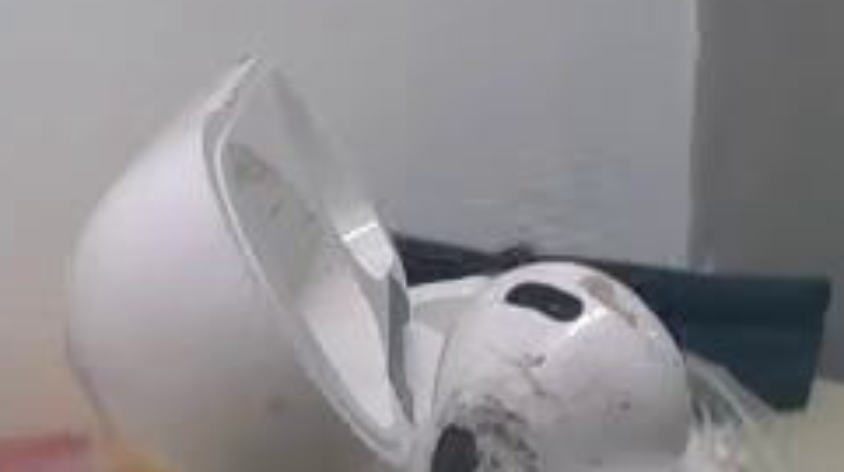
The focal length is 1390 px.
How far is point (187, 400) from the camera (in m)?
0.073
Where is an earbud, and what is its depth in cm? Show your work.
Pixel: (558, 403)
Opposite edges: (435, 387), (690, 412)
Apparent span = √((690 - 435)² + (412 - 387)²) = 256 px
True span ≈ 1.4 cm
Distance from the camera = focal length · true span / apparent span = 1390 · 1.4 / 256 = 7.6 cm
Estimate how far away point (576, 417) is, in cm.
7.3
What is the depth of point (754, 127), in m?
0.885
